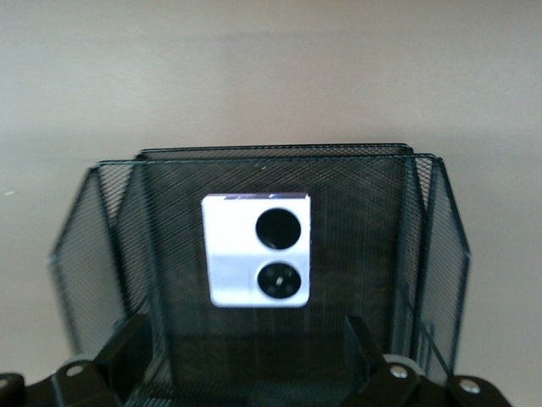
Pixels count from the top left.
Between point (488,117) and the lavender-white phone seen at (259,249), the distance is 22cm.
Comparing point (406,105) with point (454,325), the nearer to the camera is point (454,325).
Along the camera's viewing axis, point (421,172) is 27cm out.
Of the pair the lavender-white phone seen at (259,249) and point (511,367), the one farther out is point (511,367).
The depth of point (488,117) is 28cm.
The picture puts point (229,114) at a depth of 29cm.
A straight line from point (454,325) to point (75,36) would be 36cm long.
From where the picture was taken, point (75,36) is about 28cm away.
